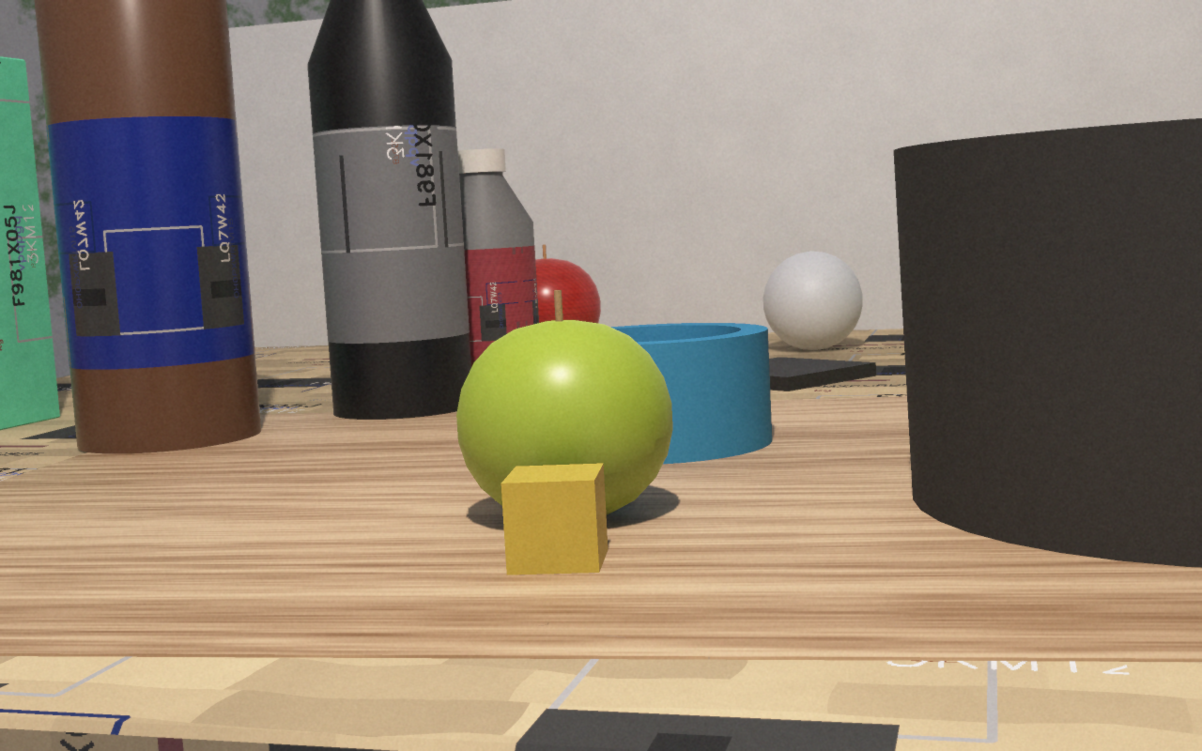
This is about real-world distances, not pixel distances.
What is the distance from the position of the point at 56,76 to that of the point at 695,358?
1.081 feet

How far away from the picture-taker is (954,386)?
413 mm

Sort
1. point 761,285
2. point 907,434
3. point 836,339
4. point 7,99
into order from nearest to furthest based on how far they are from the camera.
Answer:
1. point 907,434
2. point 7,99
3. point 836,339
4. point 761,285

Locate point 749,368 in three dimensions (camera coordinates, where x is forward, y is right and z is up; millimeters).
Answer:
(567, 60, 3)

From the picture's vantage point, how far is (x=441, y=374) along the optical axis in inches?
28.86

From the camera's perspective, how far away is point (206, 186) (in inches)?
25.92

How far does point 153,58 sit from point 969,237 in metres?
0.41

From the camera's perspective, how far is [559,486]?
389mm

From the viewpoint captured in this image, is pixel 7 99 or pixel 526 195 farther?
pixel 526 195

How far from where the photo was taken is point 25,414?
2.583 feet

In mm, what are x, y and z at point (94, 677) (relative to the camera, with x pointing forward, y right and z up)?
(323, -117, -70)

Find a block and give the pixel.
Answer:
(555, 519)

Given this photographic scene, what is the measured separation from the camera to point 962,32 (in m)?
1.05

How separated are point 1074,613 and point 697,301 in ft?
2.67

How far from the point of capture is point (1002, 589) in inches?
13.89

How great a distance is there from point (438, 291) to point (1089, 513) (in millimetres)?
421

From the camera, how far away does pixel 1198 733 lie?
25.5 centimetres

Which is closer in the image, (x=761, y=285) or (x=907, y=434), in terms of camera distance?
(x=907, y=434)
